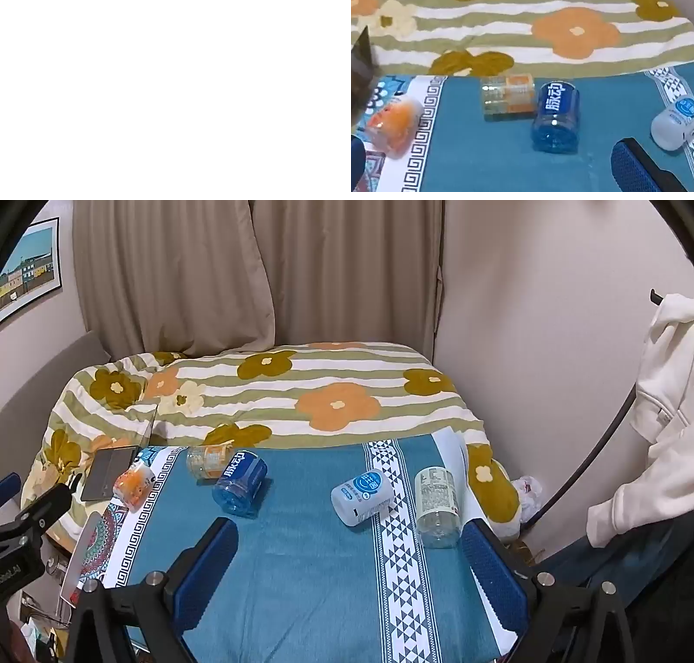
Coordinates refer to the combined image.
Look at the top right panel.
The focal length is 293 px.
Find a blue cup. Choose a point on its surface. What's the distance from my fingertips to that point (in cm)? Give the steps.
Where the fingertips would meet: at (488, 132), depth ≈ 13.1 cm
Blue cup: at (556, 118), depth ≈ 36.1 cm
Ahead = object depth − fingertip depth = 36.1 − 13.1 = 23.0 cm
Right of the fingertips ≈ 8.6 cm
Down from the fingertips ≈ 4.5 cm
Straight-line distance = √(ahead² + right² + down²) = √(23.0² + 8.6² + 4.5²) = 25.0 cm
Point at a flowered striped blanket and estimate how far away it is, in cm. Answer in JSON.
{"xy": [492, 21], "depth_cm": 98.6}
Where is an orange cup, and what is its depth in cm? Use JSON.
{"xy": [395, 125], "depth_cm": 38.3}
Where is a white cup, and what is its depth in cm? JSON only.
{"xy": [678, 123], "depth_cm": 33.4}
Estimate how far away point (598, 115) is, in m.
0.434
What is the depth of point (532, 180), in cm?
35.8
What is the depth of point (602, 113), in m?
0.435
